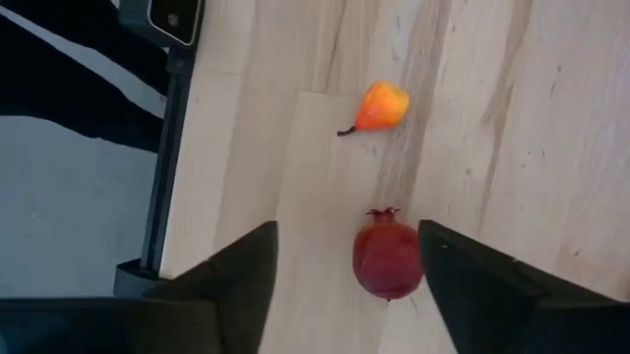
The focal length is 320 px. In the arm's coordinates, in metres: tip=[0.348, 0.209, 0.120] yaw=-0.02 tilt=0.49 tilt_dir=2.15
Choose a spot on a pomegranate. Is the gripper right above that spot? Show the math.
Pomegranate: at (386, 254)
Going straight down, the gripper lands at: (378, 211)
Gap right in the image ~ 0.007 m
Gap up in the image ~ -0.023 m
Image right, in the arm's axes = (cos(yaw), sin(yaw)) = (cos(-0.02), sin(-0.02)) = (1.000, -0.020)
Image up, in the arm's axes = (-sin(yaw), cos(yaw)) = (0.020, 1.000)
Move = gap right * image right + gap up * image up = 0.007 * (1.000, -0.020) + (-0.023) * (0.020, 1.000) = (0.007, -0.023) m
New position = tip + move = (0.348, 0.209) + (0.007, -0.023) = (0.355, 0.186) m
Distance to move = sqrt(0.007**2 + (-0.023)**2) = 0.024 m
Lined up (within 0.02 m)? 0.024 >= 0.02, so no
